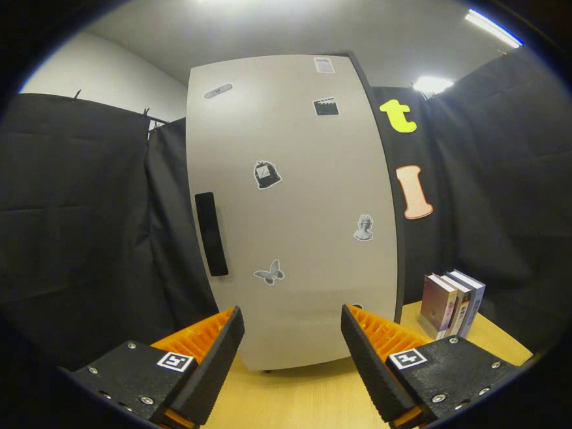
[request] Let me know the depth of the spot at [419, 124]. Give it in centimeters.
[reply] 91.1 cm.
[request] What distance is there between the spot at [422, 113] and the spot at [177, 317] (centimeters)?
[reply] 184.2 cm.
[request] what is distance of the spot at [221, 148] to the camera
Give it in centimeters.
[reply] 30.5 cm.
